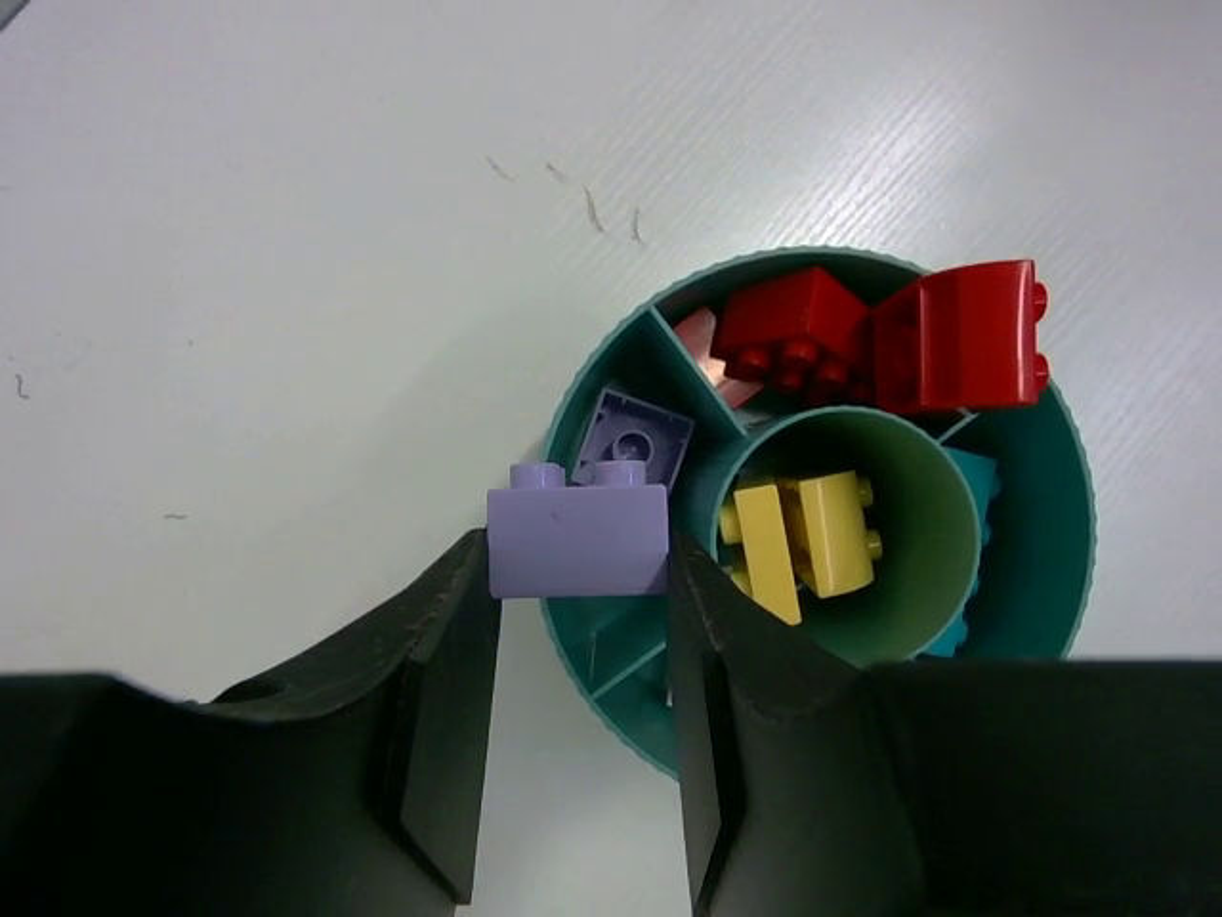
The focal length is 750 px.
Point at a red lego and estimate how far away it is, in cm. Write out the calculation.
Pixel: (957, 333)
Endpoints: (955, 268), (965, 407)
Apparent span = sqrt((965 - 955)^2 + (407 - 268)^2) = 139 px
Real span: about 3.2 cm
Depth = focal length * real span / apparent span = 750 * 3.2 / 139 = 17.3 cm
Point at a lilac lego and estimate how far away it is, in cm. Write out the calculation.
Pixel: (631, 428)
Endpoints: (587, 434), (679, 466)
Apparent span = sqrt((679 - 587)^2 + (466 - 434)^2) = 97 px
Real span: about 3.1 cm
Depth = focal length * real span / apparent span = 750 * 3.1 / 97 = 24.0 cm
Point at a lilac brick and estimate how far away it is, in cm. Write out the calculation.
Pixel: (596, 539)
Endpoints: (487, 531), (667, 527)
Apparent span = sqrt((667 - 487)^2 + (531 - 527)^2) = 180 px
Real span: about 3.1 cm
Depth = focal length * real span / apparent span = 750 * 3.1 / 180 = 12.9 cm
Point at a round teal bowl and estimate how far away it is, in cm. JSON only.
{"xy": [1024, 610], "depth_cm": 21.4}
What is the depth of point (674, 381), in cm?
22.2
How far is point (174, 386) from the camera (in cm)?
28.4
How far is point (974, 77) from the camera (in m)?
0.290
